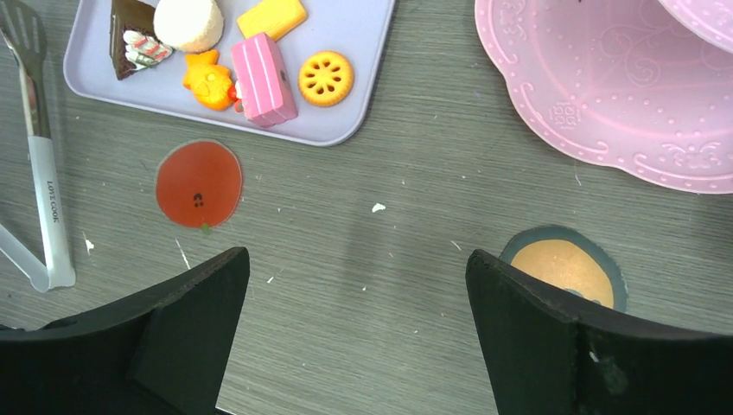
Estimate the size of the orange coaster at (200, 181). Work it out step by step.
Actual span ≈ 7.6 cm
Opposite edges: (192, 226), (206, 141)
Span in the image = √((206 - 192)² + (226 - 141)²) = 86 px
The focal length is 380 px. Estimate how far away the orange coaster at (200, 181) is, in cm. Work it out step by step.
Depth = focal length · actual span / span in the image = 380 · 7.6 / 86 = 33.6 cm
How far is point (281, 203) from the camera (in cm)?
30.9
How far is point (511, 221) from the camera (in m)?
0.267
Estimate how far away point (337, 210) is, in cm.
29.8
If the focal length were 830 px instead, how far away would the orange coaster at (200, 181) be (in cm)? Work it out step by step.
Depth = focal length · actual span / span in the image = 830 · 7.6 / 86 = 73.3 cm
